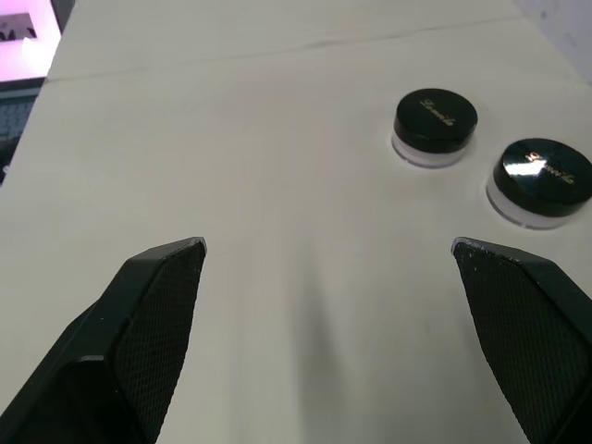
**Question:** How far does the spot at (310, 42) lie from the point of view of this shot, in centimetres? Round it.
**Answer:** 33 centimetres

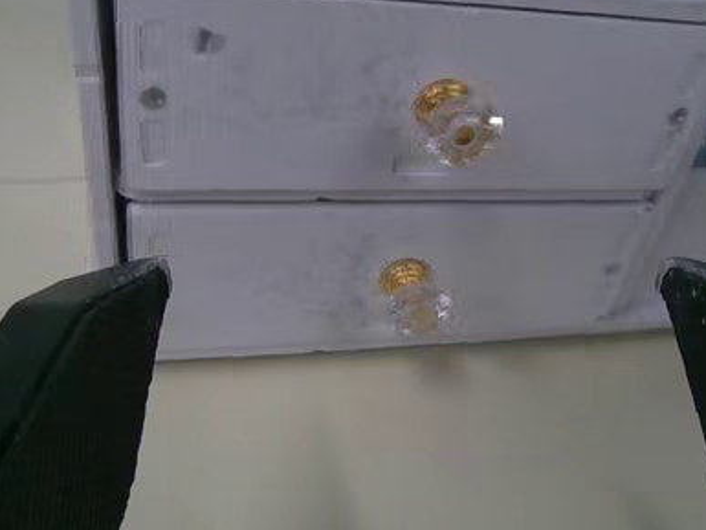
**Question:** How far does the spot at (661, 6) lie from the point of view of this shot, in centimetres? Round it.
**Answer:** 18 centimetres

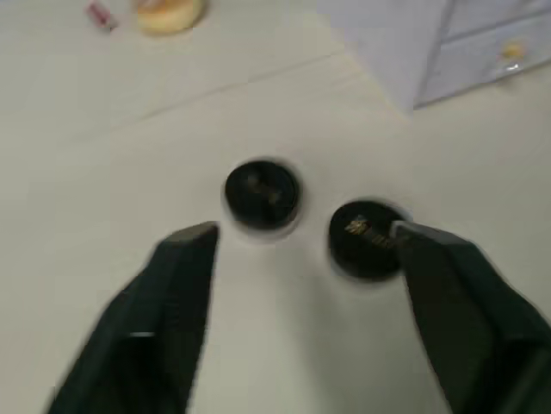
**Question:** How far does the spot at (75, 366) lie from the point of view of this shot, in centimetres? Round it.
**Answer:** 6 centimetres

